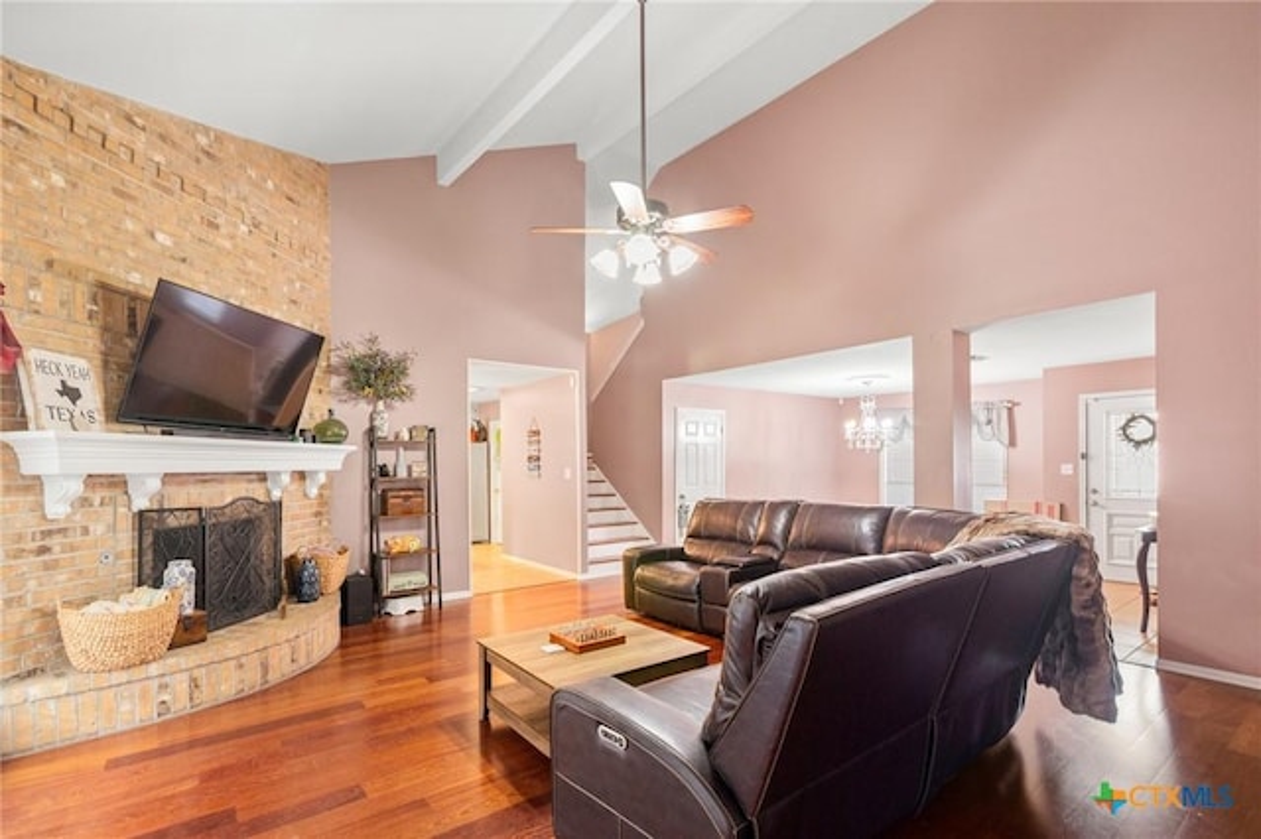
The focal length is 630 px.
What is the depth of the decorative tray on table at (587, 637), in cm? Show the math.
Edges: (550, 644), (619, 628)
Actual size ≈ 34.3 cm
Size in pixels = sqrt((619 - 550)^2 + (644 - 628)^2) = 71 px
Distance from the camera = focal length * actual size / size in pixels = 630 * 34.3 / 71 = 304.4 cm
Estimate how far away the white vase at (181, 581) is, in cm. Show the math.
Edges: (182, 558), (181, 615)
Actual size ≈ 31.2 cm
Size in pixels = sqrt((182 - 181)^2 + (615 - 558)^2) = 57 px
Distance from the camera = focal length * actual size / size in pixels = 630 * 31.2 / 57 = 344.8 cm
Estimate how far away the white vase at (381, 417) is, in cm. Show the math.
Edges: (379, 400), (381, 439)
Actual size ≈ 32.3 cm
Size in pixels = sqrt((381 - 379)^2 + (439 - 400)^2) = 39 px
Distance from the camera = focal length * actual size / size in pixels = 630 * 32.3 / 39 = 521.8 cm
